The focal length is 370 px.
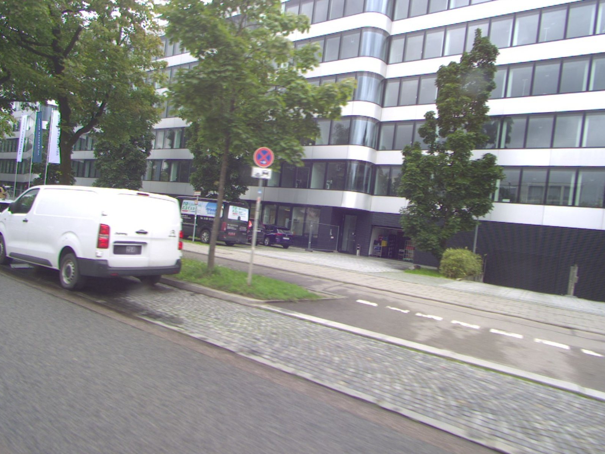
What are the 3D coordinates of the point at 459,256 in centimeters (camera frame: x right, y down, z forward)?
(695, 127, 1641)

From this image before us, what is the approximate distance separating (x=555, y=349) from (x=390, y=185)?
2198 centimetres

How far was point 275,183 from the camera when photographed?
3229 centimetres

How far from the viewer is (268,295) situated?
757 cm

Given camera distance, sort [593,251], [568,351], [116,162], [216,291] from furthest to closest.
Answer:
[116,162] > [593,251] > [216,291] > [568,351]

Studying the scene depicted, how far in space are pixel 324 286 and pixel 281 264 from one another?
3.73 m

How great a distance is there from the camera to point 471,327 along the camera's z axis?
23.0 feet

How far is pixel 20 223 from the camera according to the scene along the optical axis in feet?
27.0

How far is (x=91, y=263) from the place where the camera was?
21.7 ft

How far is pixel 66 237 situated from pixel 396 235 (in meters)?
27.8

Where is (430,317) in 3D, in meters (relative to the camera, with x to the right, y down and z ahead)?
(2.56, 1.75, 7.40)

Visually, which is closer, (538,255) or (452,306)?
(452,306)

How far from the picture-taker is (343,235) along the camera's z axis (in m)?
29.1

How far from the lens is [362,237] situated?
28182 mm

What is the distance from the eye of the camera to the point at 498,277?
906 inches

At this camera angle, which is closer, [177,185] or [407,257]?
[407,257]

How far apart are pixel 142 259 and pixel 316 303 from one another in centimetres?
353

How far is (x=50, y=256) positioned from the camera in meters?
7.34

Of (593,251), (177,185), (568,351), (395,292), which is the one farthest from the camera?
(177,185)

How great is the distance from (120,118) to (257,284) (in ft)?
30.8

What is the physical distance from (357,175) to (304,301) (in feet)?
81.8

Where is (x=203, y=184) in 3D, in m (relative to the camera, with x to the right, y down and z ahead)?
(-7.19, -2.92, 27.22)

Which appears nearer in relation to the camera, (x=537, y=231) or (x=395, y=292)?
(x=395, y=292)
